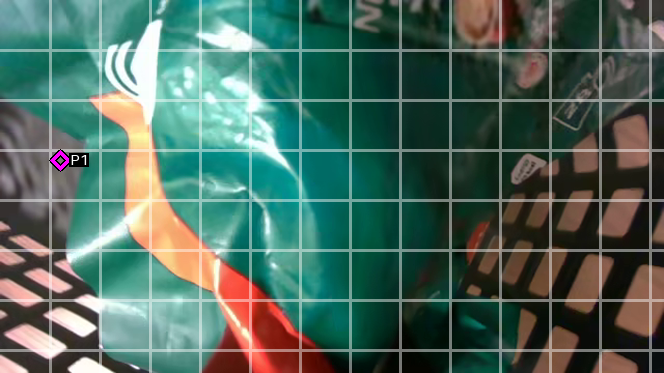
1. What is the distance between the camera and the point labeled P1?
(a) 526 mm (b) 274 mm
(b)
